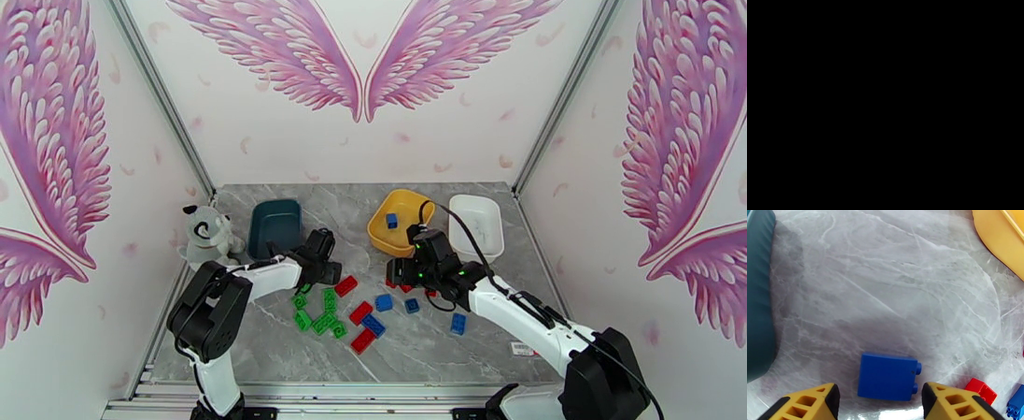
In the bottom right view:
how about the red brick seen at x=982, y=389, is it farther than 2.2 in from the camera
Return JSON. -> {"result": true}
What's the length of the vector from the spot at pixel x=797, y=235 to the red brick seen at x=982, y=389 (inches)? Return JSON. -> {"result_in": 9.3}
Camera distance of the teal tray seen at x=759, y=296 (inches)? Return JSON. -> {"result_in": 3.3}
